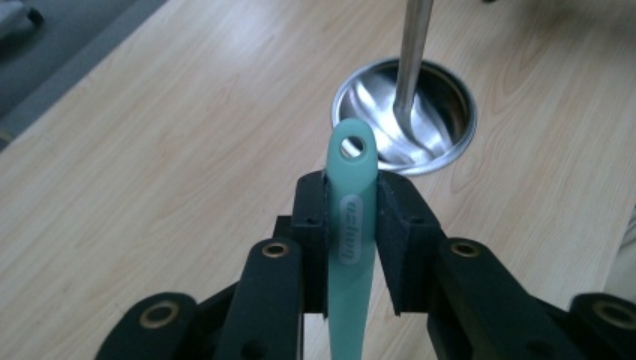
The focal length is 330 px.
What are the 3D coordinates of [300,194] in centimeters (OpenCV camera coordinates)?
(-0.5, 0.4, 9.3)

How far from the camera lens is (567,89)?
32.5cm

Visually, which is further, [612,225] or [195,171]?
[195,171]

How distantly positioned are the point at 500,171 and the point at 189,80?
0.362 m

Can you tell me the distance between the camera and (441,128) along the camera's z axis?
32.2 centimetres

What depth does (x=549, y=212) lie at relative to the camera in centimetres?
28.0

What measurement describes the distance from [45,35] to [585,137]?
6.369ft

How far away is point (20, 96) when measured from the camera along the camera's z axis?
1.291 m

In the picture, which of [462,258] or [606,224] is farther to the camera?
[606,224]

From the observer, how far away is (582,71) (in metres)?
0.331

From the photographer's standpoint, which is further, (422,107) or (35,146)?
(35,146)

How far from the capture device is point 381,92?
350mm

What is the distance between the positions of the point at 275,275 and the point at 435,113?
30.7cm

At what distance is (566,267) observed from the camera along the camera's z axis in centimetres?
26.1

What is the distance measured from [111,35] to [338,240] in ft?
5.479

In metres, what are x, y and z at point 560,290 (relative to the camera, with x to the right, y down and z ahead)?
(0.191, 0.087, 0.255)

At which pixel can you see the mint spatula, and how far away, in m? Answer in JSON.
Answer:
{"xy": [350, 248], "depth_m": 0.113}

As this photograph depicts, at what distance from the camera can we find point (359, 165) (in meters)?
0.099
